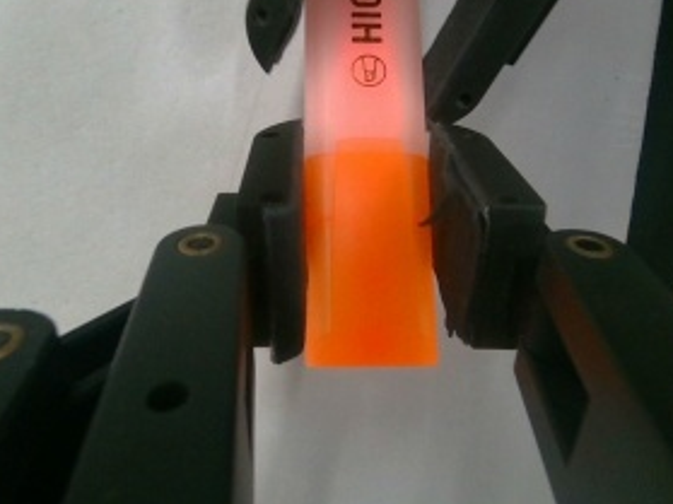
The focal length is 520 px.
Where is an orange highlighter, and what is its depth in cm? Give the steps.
Pixel: (370, 297)
Endpoints: (304, 148), (424, 146)
Size in the image = √((424 - 304)² + (148 - 146)²) = 120 px
True size ≈ 2.1 cm
Depth = focal length · true size / size in the image = 520 · 2.1 / 120 = 9.1 cm
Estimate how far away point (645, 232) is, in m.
0.231
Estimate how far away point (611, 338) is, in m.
0.054
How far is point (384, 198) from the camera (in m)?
0.085
